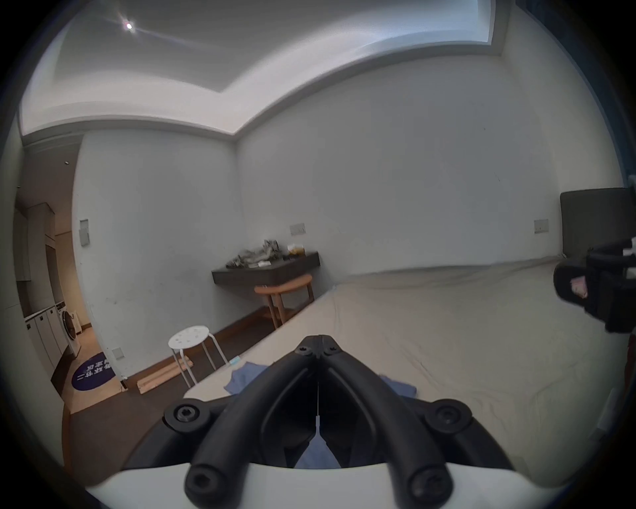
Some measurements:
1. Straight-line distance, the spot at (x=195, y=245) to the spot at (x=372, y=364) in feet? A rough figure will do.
6
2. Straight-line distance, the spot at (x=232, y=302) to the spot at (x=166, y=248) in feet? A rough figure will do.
3
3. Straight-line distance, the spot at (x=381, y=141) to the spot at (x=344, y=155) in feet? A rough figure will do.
1
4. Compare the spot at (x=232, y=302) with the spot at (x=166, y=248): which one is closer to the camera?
spot at (x=166, y=248)
